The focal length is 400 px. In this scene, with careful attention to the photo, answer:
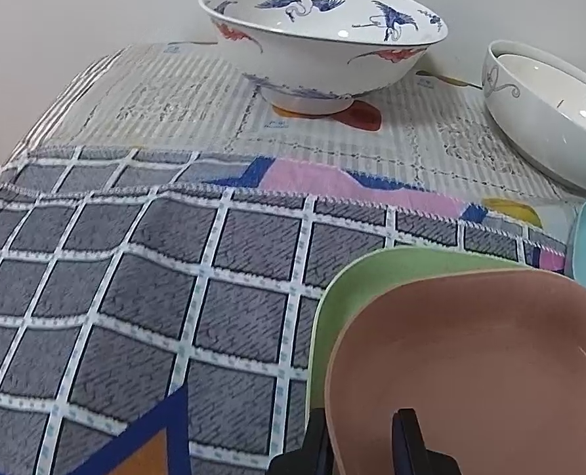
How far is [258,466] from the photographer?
133mm

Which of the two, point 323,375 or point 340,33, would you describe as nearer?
point 323,375

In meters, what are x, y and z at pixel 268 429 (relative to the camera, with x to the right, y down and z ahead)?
(-0.011, 0.073, 0.143)

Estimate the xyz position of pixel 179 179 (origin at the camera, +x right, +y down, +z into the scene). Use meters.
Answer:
(-0.064, -0.034, 0.220)

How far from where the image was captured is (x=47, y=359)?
138 mm

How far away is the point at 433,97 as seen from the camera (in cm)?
34.7

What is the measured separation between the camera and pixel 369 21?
1.075 feet

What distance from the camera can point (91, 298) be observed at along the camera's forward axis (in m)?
0.16

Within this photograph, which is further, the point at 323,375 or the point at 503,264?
the point at 503,264

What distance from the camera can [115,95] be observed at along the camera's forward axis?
0.30 metres

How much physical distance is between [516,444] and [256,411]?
103 millimetres

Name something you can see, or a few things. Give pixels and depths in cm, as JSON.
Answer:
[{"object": "green rounded-square plate", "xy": [361, 283], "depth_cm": 16.3}, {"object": "checked-cloth counter", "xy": [105, 310], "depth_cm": 15.2}]

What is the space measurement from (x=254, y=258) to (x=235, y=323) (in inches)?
1.33

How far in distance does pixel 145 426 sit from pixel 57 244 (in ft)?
0.37

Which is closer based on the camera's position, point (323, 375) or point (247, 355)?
point (323, 375)

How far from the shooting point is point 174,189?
21.1cm

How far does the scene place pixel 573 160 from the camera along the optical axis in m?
0.24

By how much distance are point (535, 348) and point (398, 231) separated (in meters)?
0.09
